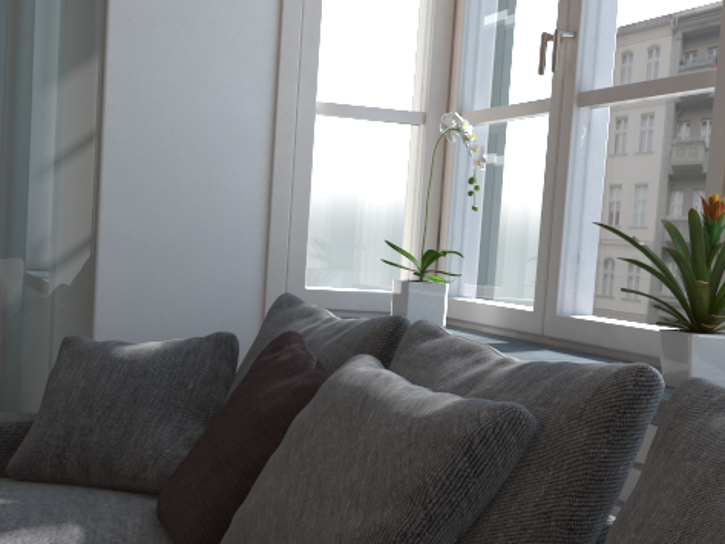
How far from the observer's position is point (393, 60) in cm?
3158

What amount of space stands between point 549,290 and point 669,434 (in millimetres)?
1650

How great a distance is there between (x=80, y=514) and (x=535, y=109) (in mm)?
1462

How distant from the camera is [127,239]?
355cm

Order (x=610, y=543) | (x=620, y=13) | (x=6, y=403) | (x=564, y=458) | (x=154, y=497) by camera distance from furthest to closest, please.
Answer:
(x=620, y=13), (x=6, y=403), (x=154, y=497), (x=564, y=458), (x=610, y=543)

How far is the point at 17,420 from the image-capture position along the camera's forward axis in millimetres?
3135

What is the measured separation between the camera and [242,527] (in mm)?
2169

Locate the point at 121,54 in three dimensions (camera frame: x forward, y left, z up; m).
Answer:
(3.53, 0.61, 0.55)

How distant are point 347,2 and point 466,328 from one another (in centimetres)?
2820

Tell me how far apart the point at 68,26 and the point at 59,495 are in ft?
4.15

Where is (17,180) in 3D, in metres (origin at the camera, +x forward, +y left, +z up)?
(3.45, 0.87, 0.23)

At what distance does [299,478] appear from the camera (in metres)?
2.07

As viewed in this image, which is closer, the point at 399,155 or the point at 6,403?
the point at 6,403

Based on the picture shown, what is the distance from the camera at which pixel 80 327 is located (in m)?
3.52

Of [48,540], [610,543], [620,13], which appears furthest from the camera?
[620,13]

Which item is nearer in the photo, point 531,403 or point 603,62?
point 531,403

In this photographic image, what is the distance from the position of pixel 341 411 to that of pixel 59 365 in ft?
4.09

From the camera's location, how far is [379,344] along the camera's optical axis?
2.52 meters

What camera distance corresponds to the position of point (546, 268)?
3.18 metres

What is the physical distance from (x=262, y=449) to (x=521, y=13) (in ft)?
87.0

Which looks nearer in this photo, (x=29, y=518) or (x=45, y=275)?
(x=29, y=518)

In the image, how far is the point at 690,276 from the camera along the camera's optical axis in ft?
7.17

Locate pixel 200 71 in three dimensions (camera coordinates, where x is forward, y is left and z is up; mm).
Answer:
(3593, 421, 517)
